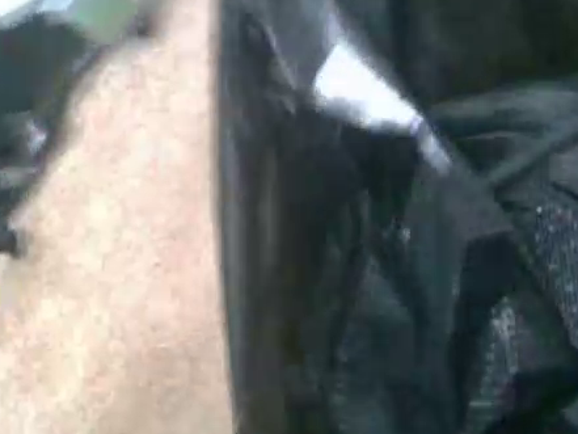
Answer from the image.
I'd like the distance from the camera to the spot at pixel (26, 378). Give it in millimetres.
756 mm
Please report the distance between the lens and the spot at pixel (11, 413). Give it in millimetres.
744 mm
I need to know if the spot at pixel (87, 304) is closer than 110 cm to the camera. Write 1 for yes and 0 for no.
1
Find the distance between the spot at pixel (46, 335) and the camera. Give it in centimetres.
77.1 cm
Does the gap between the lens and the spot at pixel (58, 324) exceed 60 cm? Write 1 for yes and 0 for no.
1
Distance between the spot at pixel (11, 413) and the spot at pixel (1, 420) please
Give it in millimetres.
15 mm
